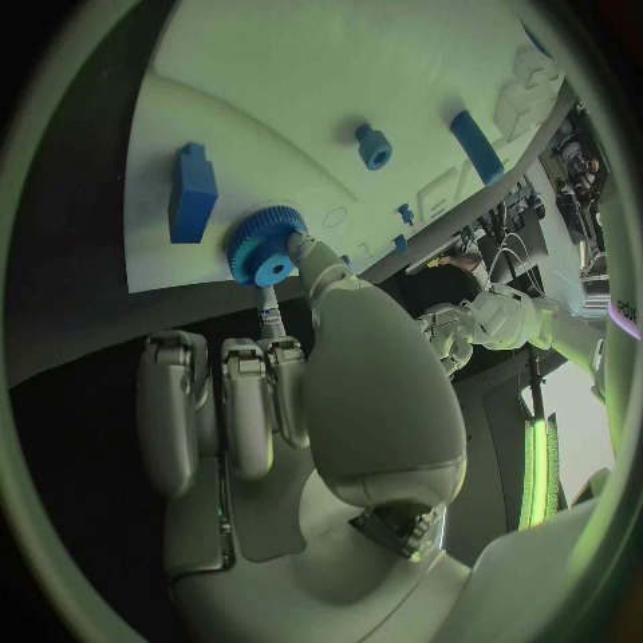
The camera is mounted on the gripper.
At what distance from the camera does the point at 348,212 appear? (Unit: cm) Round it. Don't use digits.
Fifteen centimetres.

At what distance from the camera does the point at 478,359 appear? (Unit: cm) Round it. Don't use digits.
Two hundred two centimetres.

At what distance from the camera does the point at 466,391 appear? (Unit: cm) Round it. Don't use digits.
One hundred ninety-two centimetres.

